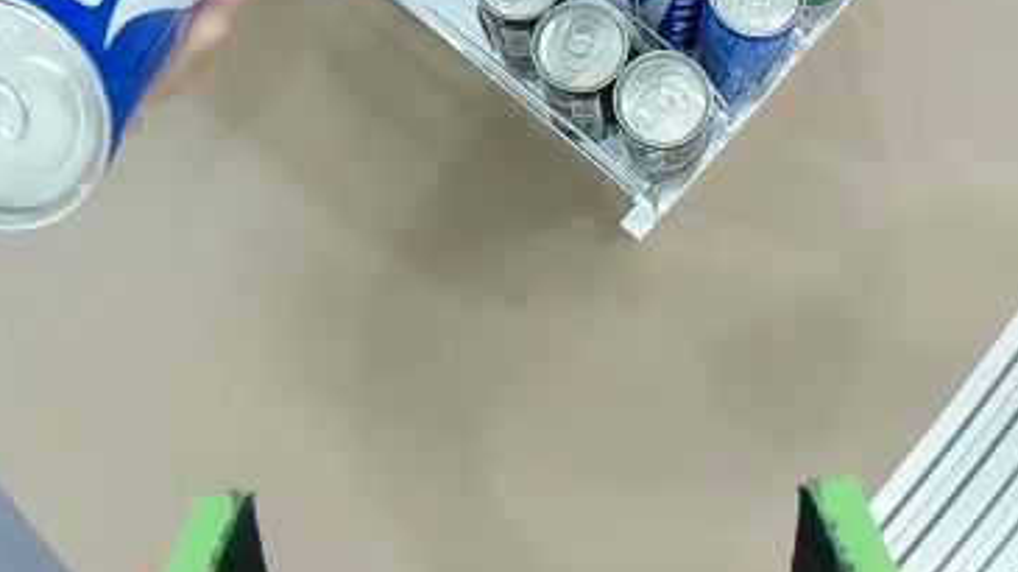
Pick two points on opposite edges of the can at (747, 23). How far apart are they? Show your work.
Physical size: about 4.4 cm
Opposite edges: (710, 8), (787, 40)
Size in pixels = sqrt((787 - 710)^2 + (40 - 8)^2) = 83 px
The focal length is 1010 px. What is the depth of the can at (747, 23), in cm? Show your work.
Distance = focal length * physical size / size in pixels = 1010 * 4.4 / 83 = 53.5 cm
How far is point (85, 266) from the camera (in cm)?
66.1
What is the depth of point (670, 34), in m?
0.608
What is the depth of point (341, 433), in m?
0.623
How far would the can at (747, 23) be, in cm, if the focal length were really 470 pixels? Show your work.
Distance = focal length * physical size / size in pixels = 470 * 4.4 / 83 = 24.9 cm
